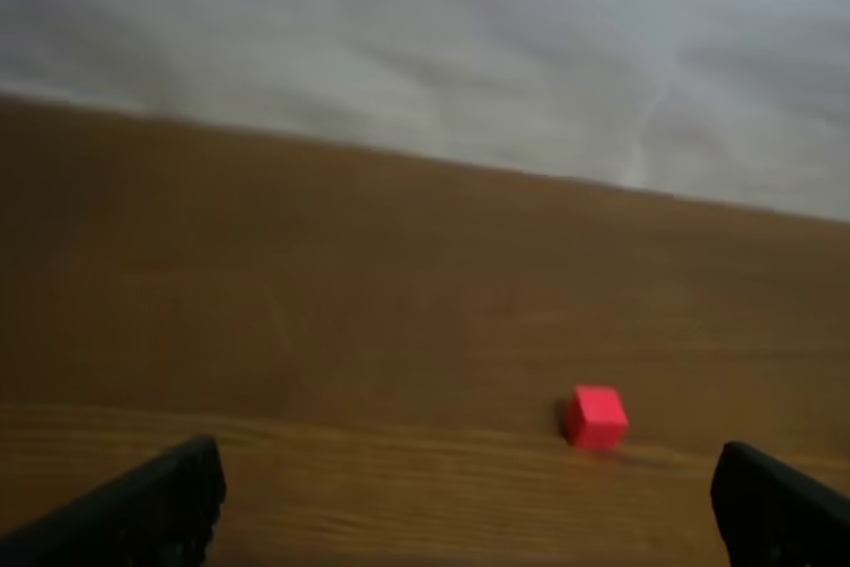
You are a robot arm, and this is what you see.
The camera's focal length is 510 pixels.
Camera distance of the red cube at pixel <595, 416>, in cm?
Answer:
approx. 29.8 centimeters
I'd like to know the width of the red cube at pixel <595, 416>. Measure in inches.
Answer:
approx. 1.3 inches
